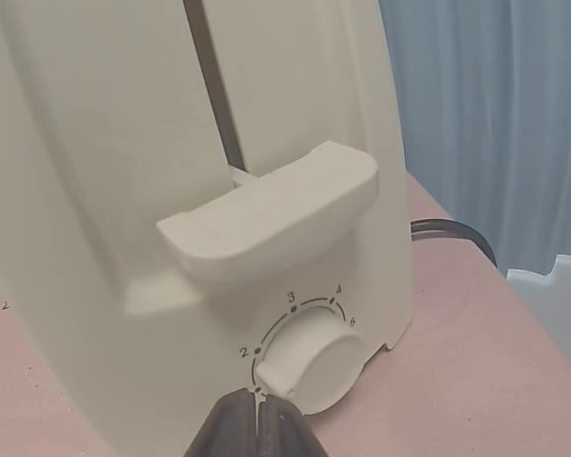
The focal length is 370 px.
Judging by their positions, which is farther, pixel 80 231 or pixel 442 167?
pixel 442 167

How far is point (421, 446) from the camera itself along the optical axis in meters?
0.113

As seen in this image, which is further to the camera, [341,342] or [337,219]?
[341,342]

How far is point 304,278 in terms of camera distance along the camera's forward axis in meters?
0.099

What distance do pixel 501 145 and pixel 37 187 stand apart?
106.5 cm

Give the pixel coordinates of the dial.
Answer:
(313, 361)

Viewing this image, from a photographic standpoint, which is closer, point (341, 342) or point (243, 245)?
point (243, 245)

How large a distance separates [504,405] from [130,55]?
155 millimetres

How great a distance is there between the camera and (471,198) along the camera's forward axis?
0.982 meters

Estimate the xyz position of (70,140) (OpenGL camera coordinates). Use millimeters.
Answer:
(-39, 16, -61)

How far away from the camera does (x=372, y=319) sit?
0.424 ft

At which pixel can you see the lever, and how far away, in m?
(267, 210), 0.074 m

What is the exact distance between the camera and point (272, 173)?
0.279 feet

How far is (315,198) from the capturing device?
0.248 feet

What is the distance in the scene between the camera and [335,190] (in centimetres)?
7.7

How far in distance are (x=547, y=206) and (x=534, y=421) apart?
3.774ft

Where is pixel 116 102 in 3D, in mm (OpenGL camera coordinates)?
(-32, 24, -64)

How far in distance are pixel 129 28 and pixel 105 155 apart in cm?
2.5

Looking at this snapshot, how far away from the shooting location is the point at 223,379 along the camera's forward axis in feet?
0.307
